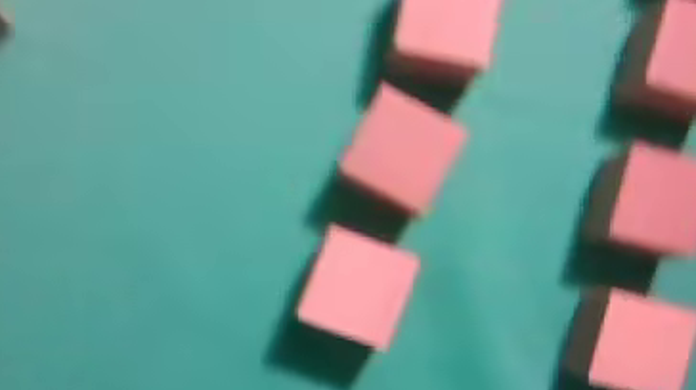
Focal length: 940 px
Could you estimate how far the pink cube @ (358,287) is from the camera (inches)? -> 11.2 in
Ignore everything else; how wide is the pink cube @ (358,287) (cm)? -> 3.0 cm
